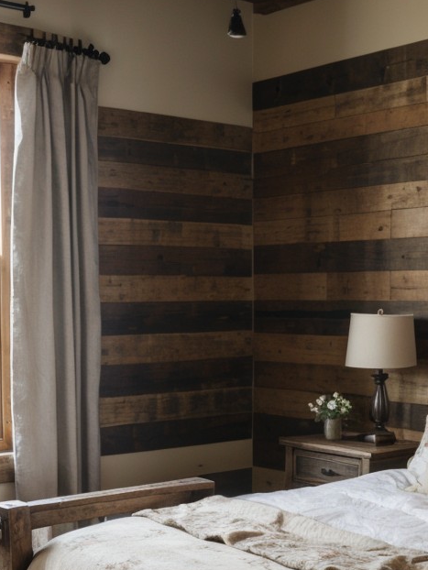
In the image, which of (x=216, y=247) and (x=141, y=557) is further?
(x=216, y=247)

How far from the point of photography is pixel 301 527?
2.97 m

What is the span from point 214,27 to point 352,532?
126 inches

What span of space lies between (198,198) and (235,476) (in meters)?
1.57

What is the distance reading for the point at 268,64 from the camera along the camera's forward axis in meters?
5.29

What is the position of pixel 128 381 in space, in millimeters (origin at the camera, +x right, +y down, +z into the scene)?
(-439, 498, 4748)

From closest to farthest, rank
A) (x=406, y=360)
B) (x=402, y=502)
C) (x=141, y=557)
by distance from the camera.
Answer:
1. (x=141, y=557)
2. (x=402, y=502)
3. (x=406, y=360)

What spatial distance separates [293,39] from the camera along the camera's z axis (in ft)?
16.9

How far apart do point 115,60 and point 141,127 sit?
35 cm

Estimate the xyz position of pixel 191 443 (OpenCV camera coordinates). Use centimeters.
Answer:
(-12, 86, 499)

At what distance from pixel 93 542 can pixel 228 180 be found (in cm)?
272

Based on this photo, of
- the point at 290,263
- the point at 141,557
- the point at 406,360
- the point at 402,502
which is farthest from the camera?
the point at 290,263

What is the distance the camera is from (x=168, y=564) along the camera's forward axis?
8.68 feet

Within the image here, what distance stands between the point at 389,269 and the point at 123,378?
144 cm

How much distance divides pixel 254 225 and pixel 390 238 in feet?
3.10

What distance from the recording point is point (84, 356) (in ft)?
14.5

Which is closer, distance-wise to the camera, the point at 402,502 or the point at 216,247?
the point at 402,502

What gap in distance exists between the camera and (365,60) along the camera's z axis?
4782 millimetres

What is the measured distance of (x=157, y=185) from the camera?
490 cm

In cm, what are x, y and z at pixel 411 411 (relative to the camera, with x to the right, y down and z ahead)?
(96, 62, 452)

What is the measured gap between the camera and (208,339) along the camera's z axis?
509 cm

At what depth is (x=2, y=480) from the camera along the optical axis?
14.0 ft

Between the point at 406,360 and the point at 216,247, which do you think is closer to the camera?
the point at 406,360
